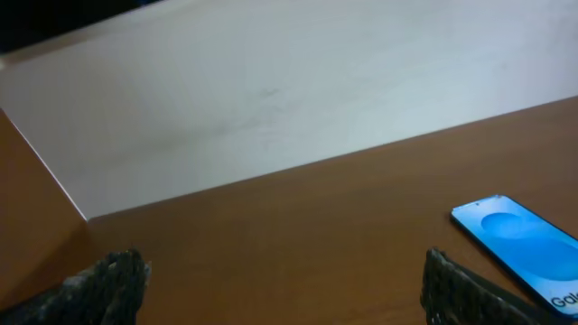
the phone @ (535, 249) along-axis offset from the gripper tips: 15.4 cm
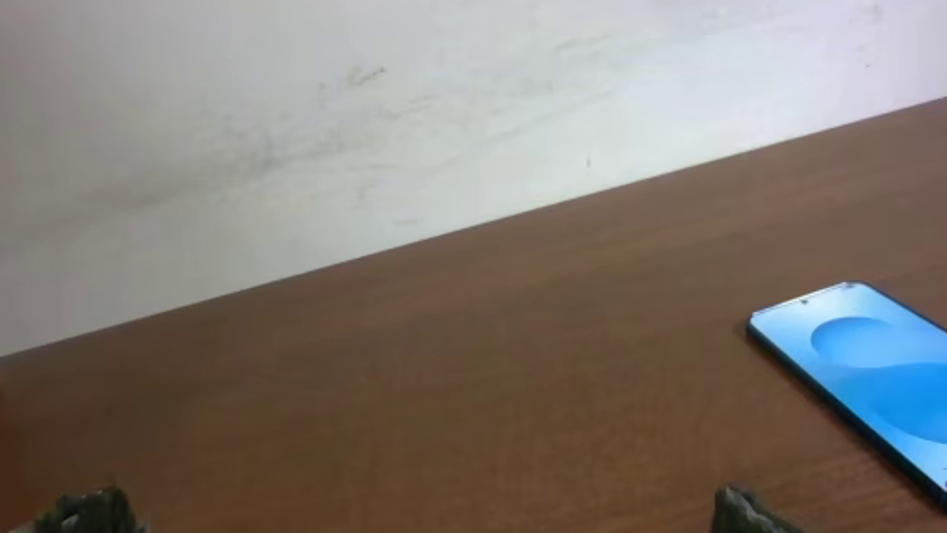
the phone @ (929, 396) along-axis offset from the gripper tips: 16.6 cm
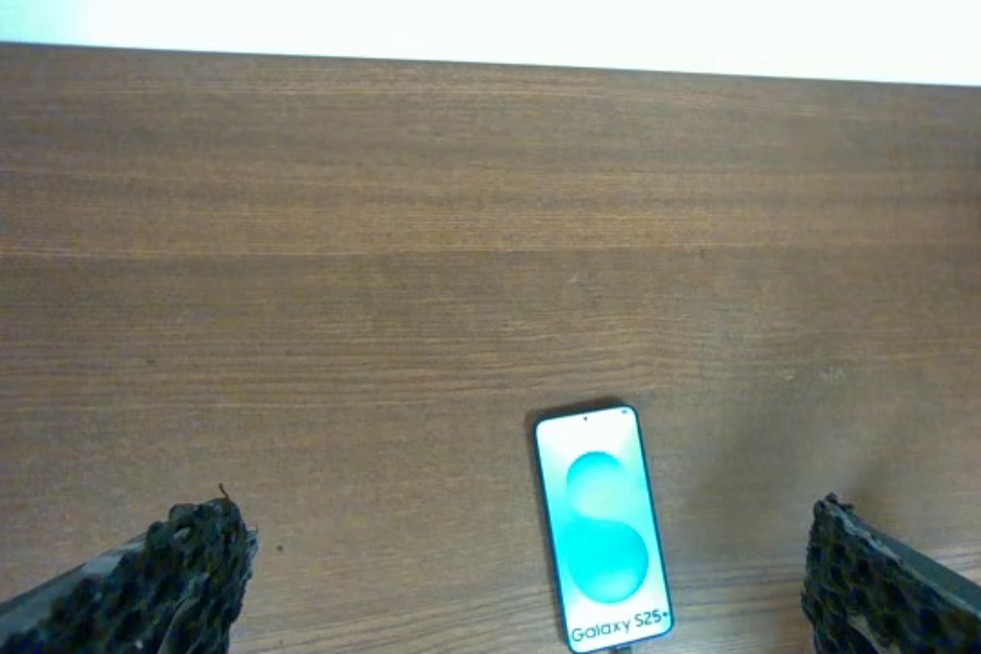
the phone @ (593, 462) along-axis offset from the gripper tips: 25.7 cm
